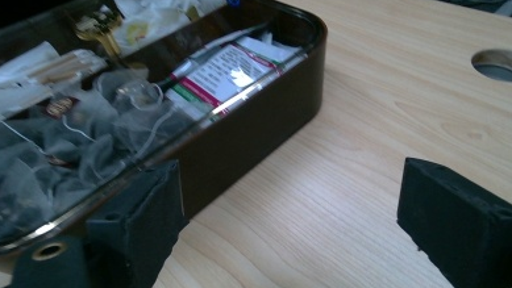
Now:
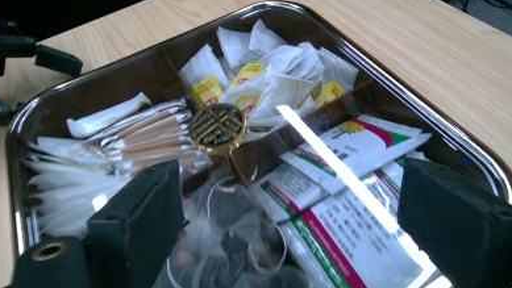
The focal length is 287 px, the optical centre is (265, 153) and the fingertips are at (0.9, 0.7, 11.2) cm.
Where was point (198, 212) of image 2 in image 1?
[91, 91]
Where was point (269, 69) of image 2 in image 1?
[152, 5]
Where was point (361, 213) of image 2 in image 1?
[220, 67]
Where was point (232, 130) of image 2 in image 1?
[107, 21]
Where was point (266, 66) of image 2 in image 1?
[149, 4]
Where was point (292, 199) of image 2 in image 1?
[171, 72]
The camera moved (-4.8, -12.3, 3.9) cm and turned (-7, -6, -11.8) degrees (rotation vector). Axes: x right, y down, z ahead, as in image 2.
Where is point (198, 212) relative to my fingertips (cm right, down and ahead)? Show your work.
Match in image 1: (91, 91)
Lens distortion: small
With the camera's turn undone = (91, 91) rotated by (7, 6, 11.8) degrees = (143, 26)
Shift in y = 26 - 212 = -186 px
Pixels from centre = 26 - 153 = -127 px
Depth = (focal length * move down - pixels from centre * move ahead) / shift = (287 * (-12.3) - (-127) * 3.9) / (-186) = (-3530.1 - (-495.3)) / (-186) = -3034.8 / (-186) = 16.3 cm
Right of the camera = (x - centre x) * depth / focal length = (198 - 265) * 16.3 / 287 = -3.8 cm
Down from the camera = (y - centre y) * depth / focal length = (212 - 153) * 16.3 / 287 = 3.4 cm
From the fingertips = (right, down, depth) - fingertips = (-3.8, 3.4, 16.3) - (0.9, 0.7, 11.2) = (-4.7, 2.7, 5.1) cm
Between the fingers? no
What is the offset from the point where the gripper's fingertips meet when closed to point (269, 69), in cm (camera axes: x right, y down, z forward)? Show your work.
Match in image 1: (152, 5)
Lens distortion: small
With the camera's turn undone = (152, 5) rotated by (7, 6, 11.8) degrees = (215, -55)
Shift in y = -55 - 69 = -124 px
Pixels from centre = -55 - 153 = -208 px
Depth = (focal length * move down - pixels from centre * move ahead) / shift = (287 * (-12.3) - (-208) * 3.9) / (-124) = (-3530.1 - (-811.2)) / (-124) = -2718.9 / (-124) = 21.9 cm
Right of the camera = (x - centre x) * depth / focal length = (269 - 265) * 21.9 / 287 = 0.3 cm
Down from the camera = (y - centre y) * depth / focal length = (69 - 153) * 21.9 / 287 = -6.4 cm
From the fingertips = (right, down, depth) - fingertips = (0.3, -6.4, 21.9) - (0.9, 0.7, 11.2) = (-0.6, -7.1, 10.7) cm
Between the fingers? no
